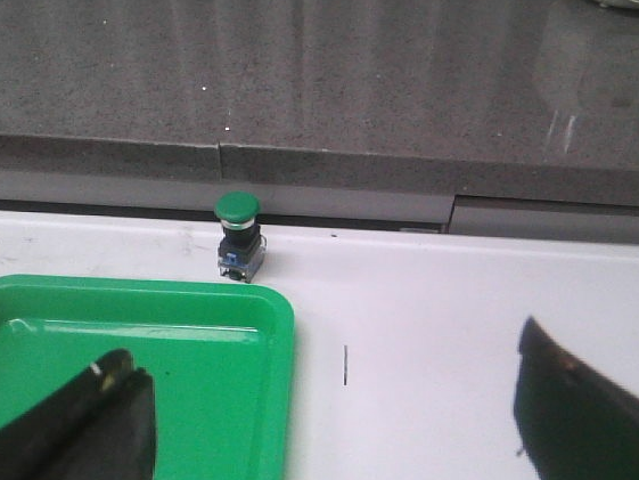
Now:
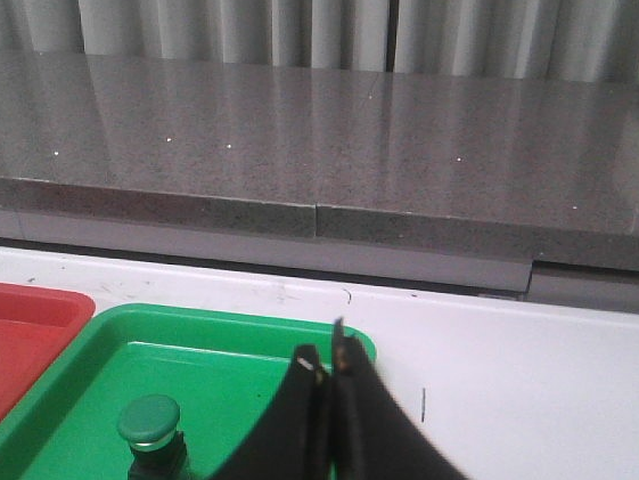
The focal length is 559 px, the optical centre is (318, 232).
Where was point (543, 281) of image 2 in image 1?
[467, 212]
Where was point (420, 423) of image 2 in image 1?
[342, 387]
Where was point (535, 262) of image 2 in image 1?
[458, 196]
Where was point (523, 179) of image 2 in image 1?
[446, 99]
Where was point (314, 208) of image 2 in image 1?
[217, 148]
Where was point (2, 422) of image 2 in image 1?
out of view
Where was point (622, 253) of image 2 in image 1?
[546, 184]
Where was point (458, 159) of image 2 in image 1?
[377, 75]
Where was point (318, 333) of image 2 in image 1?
[230, 297]
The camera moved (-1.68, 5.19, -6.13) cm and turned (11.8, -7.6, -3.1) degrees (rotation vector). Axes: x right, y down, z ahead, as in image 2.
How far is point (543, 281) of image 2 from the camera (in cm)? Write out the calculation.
Match in image 1: (467, 212)
Lens distortion: small
With the camera's turn undone = (467, 212) rotated by (-11.8, 7.6, 3.1) degrees = (551, 341)
Disparity in y = 341 - 281 = 60 px
Pixels from centre = 341 - 232 = 109 px
Depth = (focal length × move down - pixels from centre × move ahead) / disparity = (559 × 5.19 - 109 × (-6.13)) / 60 = (2901.21 - (-668.17)) / 60 = 3569.38 / 60 = 59.5 cm
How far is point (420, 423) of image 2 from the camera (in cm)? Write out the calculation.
Match in image 1: (342, 387)
Lens distortion: small
With the camera's turn undone = (342, 387) rotated by (-11.8, 7.6, 3.1) degrees = (410, 527)
Disparity in y = 527 - 423 = 104 px
Pixels from centre = 527 - 232 = 295 px
Depth = (focal length × move down - pixels from centre × move ahead) / disparity = (559 × 5.19 - 295 × (-6.13)) / 104 = (2901.21 - (-1808.35)) / 104 = 4709.56 / 104 = 45.3 cm
